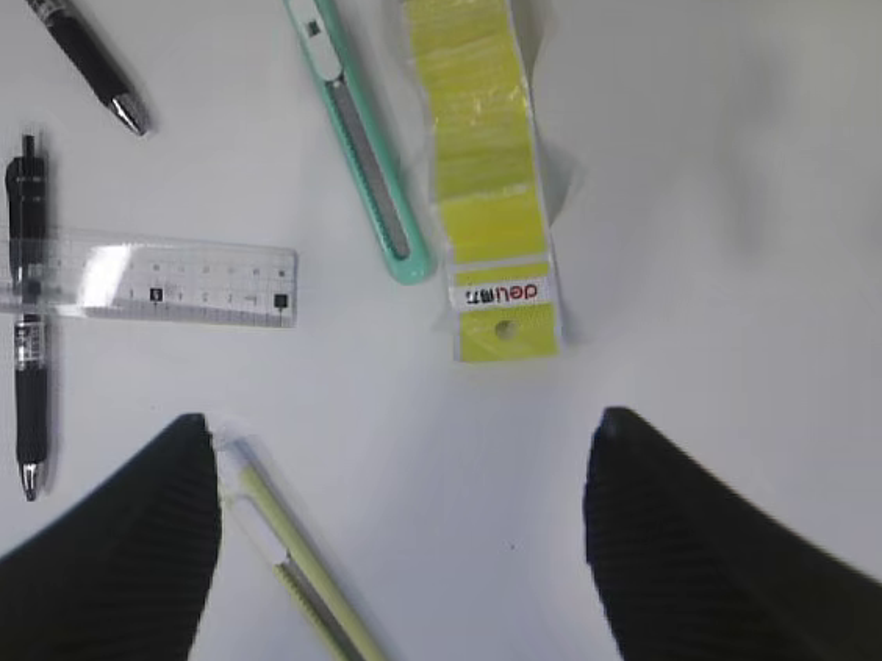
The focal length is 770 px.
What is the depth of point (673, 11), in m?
0.259
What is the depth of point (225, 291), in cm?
29.8
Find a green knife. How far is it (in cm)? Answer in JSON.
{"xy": [355, 128], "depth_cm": 27.7}
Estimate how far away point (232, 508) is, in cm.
29.1
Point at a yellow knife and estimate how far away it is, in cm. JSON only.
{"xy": [301, 568], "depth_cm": 28.9}
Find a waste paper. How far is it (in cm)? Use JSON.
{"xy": [482, 146], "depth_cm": 26.8}
